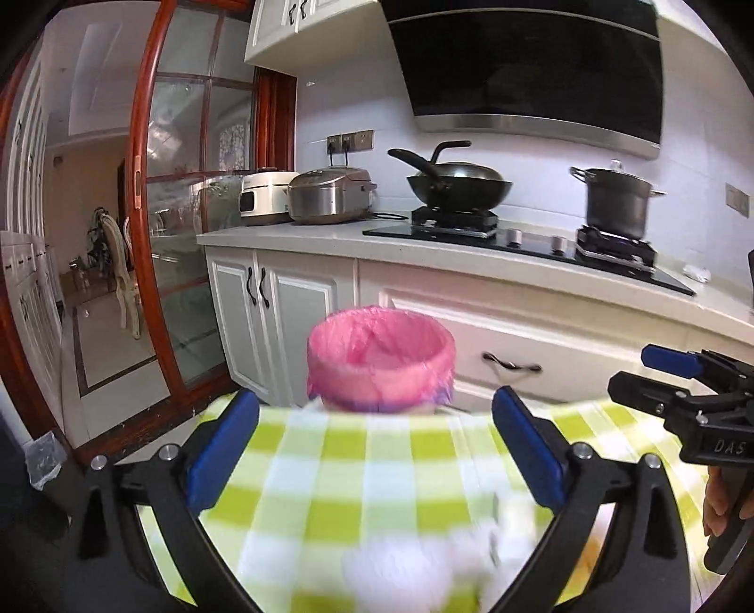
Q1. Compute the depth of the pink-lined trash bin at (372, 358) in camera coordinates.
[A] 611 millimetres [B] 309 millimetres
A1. [A] 611 millimetres

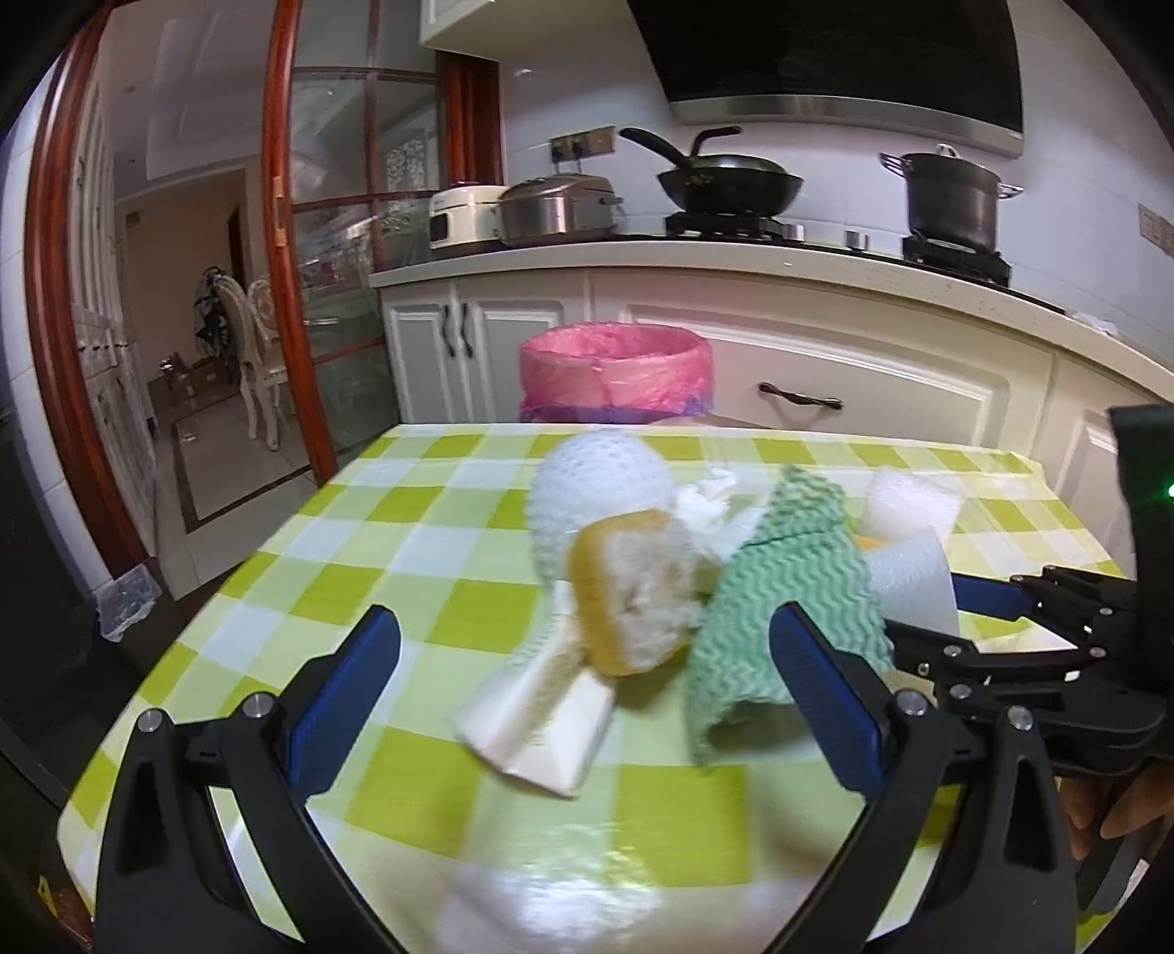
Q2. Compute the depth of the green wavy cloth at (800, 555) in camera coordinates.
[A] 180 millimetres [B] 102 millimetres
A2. [A] 180 millimetres

